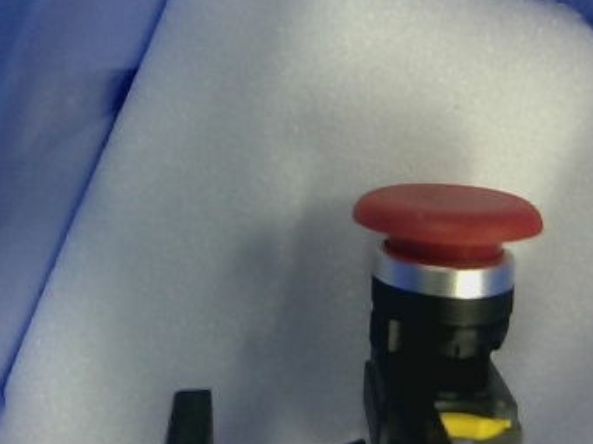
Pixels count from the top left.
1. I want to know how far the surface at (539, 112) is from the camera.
198 millimetres.
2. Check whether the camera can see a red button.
Yes.
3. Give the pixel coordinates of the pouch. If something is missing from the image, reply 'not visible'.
not visible
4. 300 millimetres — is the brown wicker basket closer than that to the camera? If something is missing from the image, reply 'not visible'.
not visible
